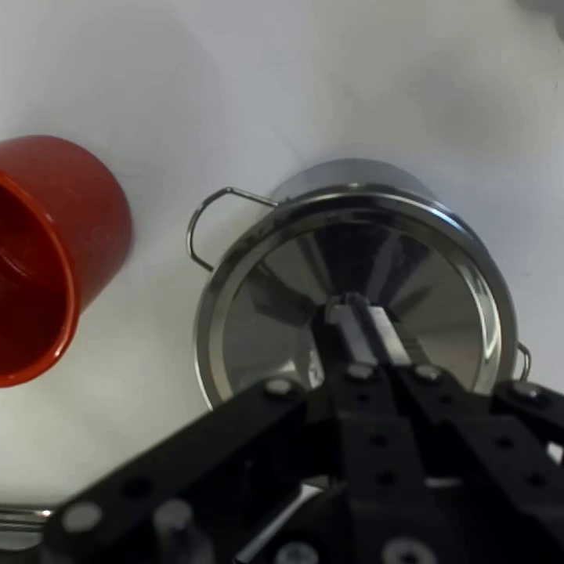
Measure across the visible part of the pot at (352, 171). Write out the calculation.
True span ≈ 9.0 cm
Opposite edges: (206, 286), (499, 272)
Span in the image = sqrt((499 - 206)^2 + (286 - 272)^2) = 293 px
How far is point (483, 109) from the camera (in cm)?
23.2
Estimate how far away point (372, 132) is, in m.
0.24
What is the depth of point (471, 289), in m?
0.18
